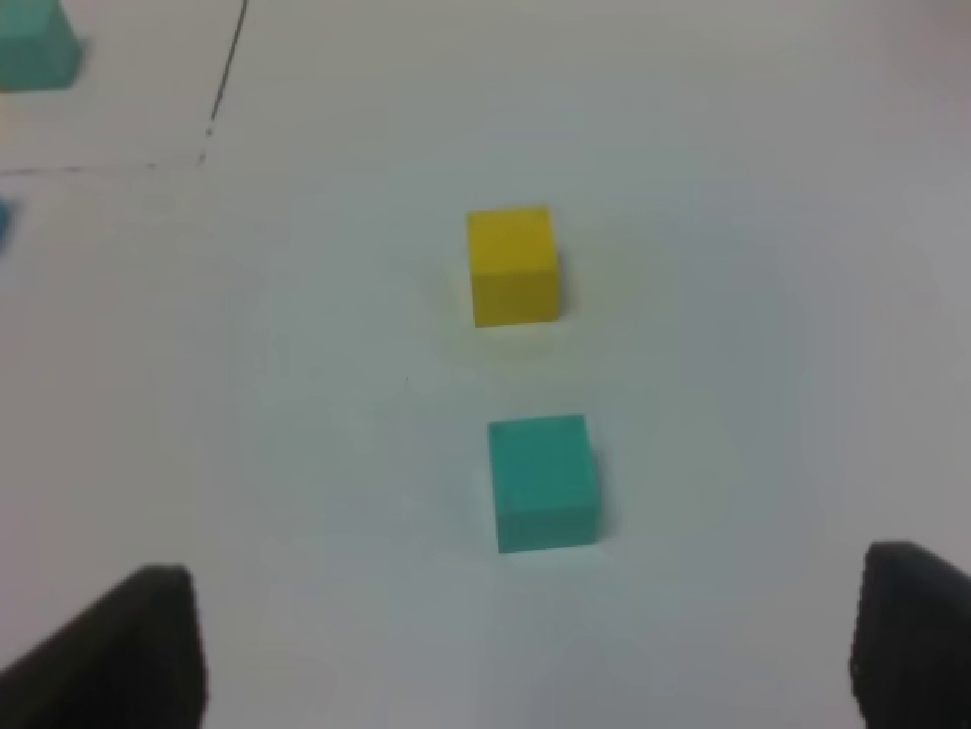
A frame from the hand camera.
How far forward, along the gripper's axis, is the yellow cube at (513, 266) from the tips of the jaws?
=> Approx. 0.295 meters
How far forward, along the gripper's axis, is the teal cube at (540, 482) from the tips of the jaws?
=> Approx. 0.204 meters
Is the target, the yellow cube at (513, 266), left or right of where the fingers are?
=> Right
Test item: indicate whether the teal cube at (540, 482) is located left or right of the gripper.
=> Right
